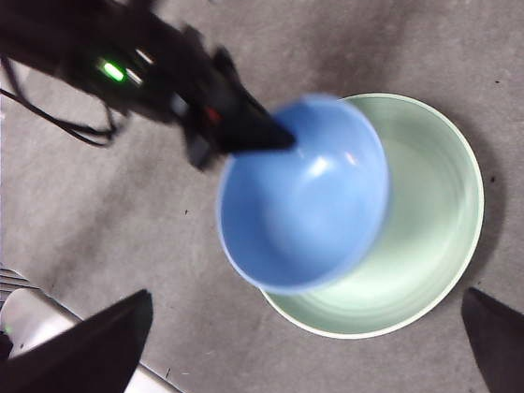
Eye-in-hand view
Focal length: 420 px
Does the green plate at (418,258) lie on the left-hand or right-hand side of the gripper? right
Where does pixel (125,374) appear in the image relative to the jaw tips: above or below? below
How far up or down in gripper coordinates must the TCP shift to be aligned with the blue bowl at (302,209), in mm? 60 millimeters down
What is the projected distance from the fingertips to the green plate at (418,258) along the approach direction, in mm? 176 millimeters
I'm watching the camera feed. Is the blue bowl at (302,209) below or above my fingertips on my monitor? above
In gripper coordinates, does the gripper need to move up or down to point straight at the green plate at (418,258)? down
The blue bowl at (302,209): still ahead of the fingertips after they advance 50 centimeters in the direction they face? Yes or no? no
